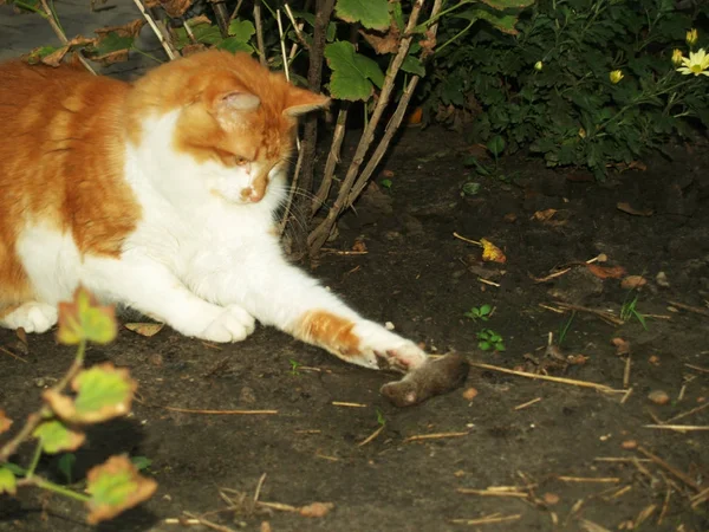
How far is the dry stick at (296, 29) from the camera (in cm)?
326.2
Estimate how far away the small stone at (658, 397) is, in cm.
284.2
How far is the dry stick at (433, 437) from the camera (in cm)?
270.5
